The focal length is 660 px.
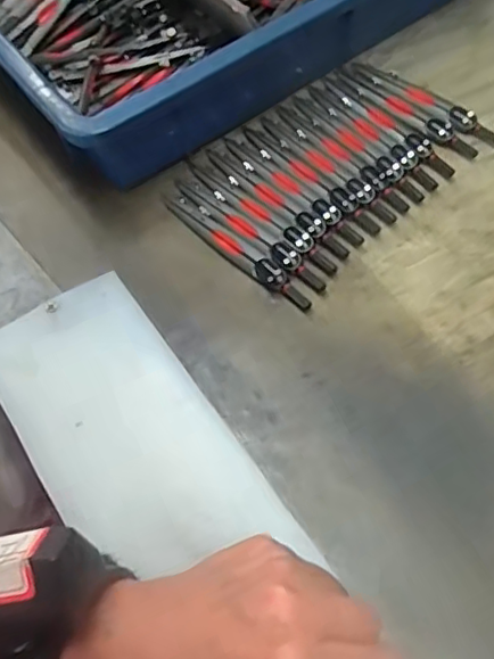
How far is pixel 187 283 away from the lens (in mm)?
418

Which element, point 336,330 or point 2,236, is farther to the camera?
point 2,236

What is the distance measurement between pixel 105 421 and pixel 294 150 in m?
0.224

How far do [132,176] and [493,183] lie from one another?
0.248 m

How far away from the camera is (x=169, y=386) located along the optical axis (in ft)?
1.232

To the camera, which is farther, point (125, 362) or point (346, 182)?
point (346, 182)

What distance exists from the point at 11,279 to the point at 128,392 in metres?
0.119

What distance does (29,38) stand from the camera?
1.595 feet

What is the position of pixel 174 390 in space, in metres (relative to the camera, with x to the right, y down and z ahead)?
(-0.039, 0.033, 0.374)

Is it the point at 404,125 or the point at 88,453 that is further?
the point at 404,125

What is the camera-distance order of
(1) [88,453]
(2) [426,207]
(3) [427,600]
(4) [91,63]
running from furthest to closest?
(4) [91,63]
(2) [426,207]
(1) [88,453]
(3) [427,600]

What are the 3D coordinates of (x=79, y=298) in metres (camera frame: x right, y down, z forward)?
(-0.100, -0.020, 0.412)

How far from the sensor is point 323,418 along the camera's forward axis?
37.2 centimetres

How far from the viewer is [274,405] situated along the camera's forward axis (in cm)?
37.7

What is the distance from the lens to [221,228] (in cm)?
43.0

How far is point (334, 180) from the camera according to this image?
0.440 meters

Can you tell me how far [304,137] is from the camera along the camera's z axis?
0.463m

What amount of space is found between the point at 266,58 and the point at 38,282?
8.15 inches

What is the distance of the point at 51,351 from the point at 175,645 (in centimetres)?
18.9

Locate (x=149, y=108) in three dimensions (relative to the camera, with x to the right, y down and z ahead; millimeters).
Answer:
(-57, -132, 393)

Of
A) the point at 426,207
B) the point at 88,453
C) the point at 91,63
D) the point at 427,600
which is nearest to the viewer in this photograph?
the point at 427,600

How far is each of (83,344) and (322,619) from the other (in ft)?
0.680

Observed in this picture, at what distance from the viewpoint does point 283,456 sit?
0.365 meters
